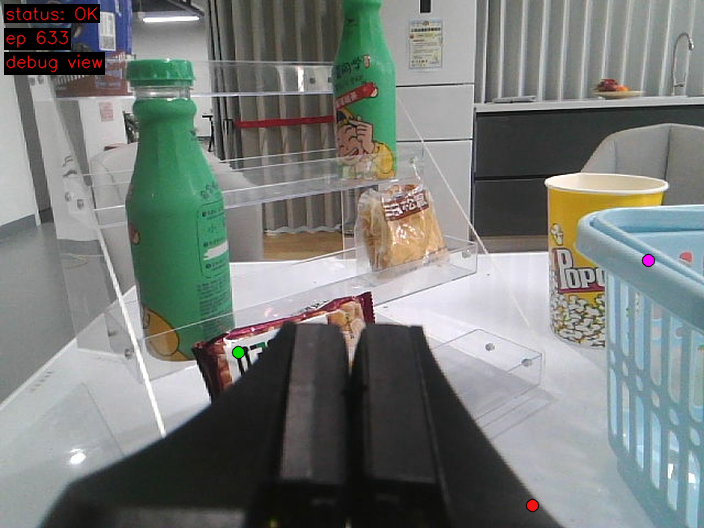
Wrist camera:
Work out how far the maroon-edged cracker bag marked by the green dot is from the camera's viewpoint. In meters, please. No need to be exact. 0.35
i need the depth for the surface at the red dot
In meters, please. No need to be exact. 0.07
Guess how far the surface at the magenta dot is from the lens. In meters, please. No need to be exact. 0.29
